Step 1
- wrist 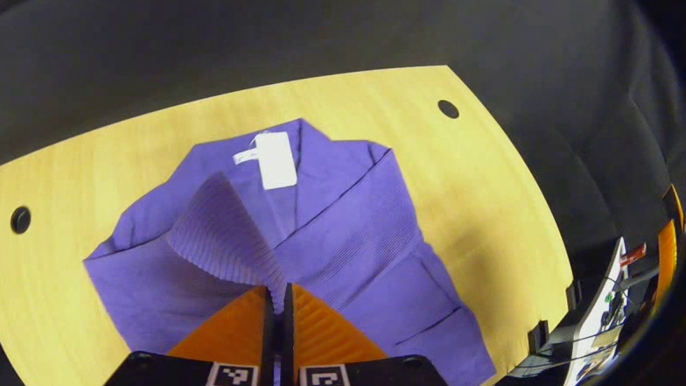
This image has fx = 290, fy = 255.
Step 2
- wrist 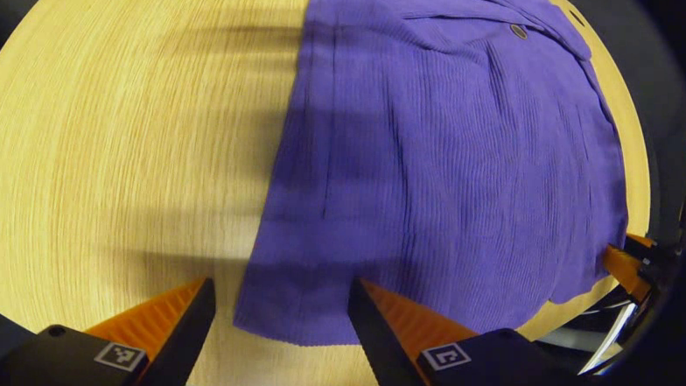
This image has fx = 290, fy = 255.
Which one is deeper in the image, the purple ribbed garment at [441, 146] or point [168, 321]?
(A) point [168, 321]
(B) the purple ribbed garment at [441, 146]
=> (B) the purple ribbed garment at [441, 146]
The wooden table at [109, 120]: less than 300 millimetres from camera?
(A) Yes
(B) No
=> (A) Yes
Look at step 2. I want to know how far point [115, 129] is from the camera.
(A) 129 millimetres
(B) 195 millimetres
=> (A) 129 millimetres
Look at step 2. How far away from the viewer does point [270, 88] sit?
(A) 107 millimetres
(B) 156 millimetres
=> (B) 156 millimetres
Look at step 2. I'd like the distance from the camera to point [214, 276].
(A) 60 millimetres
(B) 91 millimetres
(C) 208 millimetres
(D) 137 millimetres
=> (D) 137 millimetres
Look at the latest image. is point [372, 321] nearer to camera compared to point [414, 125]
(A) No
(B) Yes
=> (B) Yes
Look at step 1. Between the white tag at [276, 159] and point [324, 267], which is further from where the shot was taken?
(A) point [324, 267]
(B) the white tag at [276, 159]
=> (B) the white tag at [276, 159]
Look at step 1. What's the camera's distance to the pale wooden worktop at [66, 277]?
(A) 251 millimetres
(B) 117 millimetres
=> (A) 251 millimetres
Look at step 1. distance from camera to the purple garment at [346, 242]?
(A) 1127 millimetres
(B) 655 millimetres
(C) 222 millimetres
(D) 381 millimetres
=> (D) 381 millimetres
